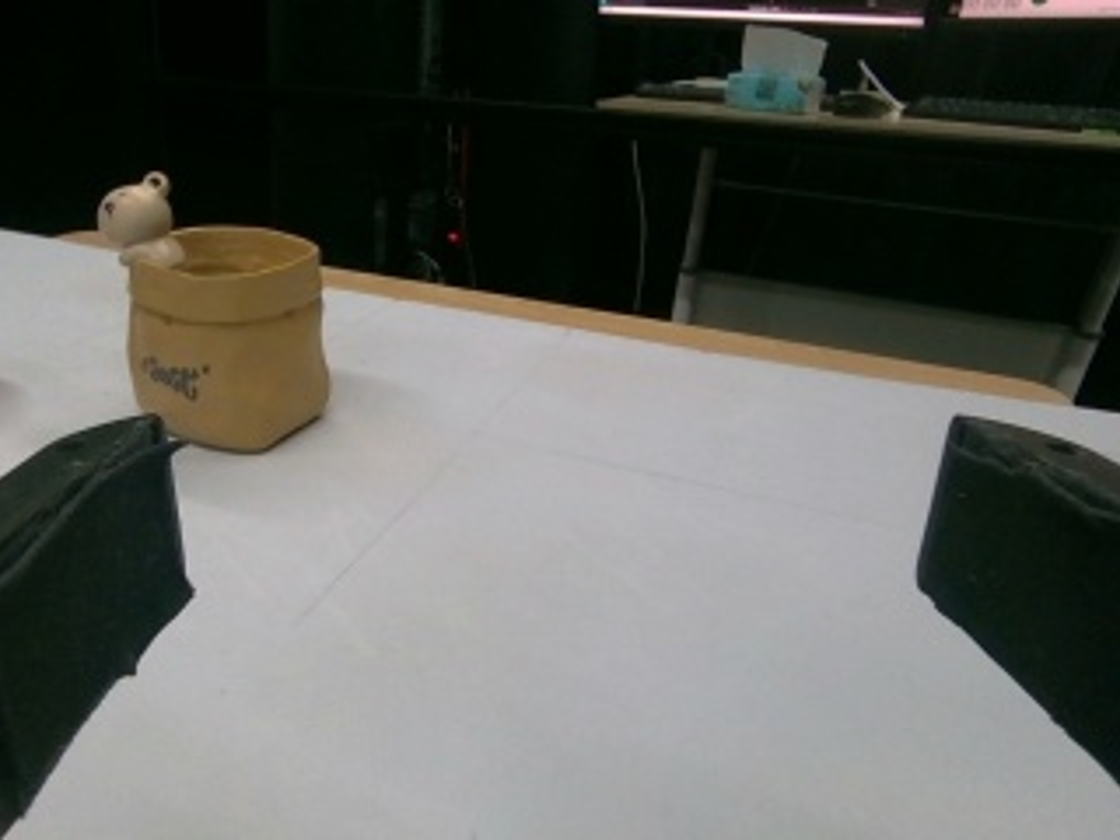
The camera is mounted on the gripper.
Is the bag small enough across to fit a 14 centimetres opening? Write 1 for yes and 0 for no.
1
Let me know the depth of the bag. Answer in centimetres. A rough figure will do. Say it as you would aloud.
twenty-nine centimetres
